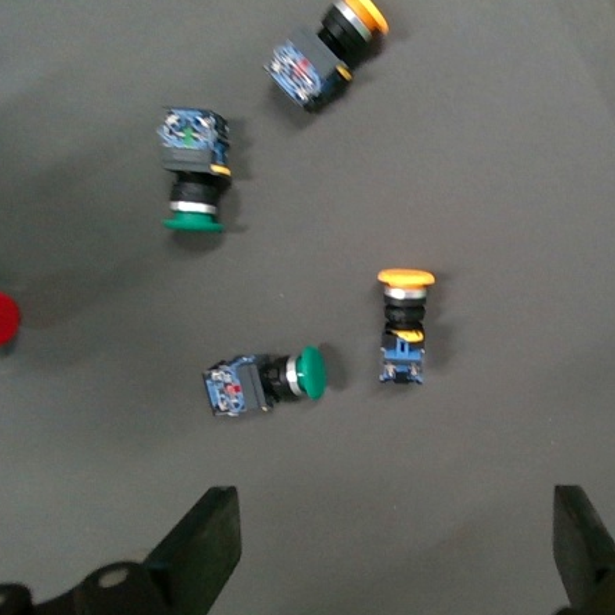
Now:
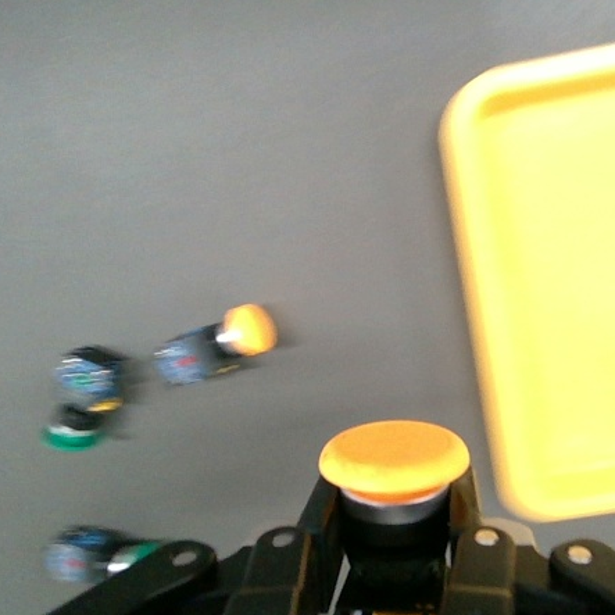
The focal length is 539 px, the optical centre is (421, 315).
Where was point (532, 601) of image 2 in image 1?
on the gripper
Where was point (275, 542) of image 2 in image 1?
on the gripper
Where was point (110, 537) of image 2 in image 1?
[264, 359]
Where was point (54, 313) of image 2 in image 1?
[134, 91]
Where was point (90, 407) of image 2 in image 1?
[206, 169]
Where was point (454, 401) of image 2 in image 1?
[610, 42]
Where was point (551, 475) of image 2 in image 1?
out of view
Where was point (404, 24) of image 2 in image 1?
out of view
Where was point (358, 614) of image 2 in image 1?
moved
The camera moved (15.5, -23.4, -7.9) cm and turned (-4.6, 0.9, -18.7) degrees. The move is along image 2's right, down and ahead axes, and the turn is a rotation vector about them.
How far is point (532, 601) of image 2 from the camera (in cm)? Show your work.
Same point in image 1: it moves with the camera, so can't triangulate
Depth by eye ≈ 10.5 cm
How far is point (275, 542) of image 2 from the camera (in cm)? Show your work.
Same point in image 1: it moves with the camera, so can't triangulate
Depth by eye ≈ 11.7 cm
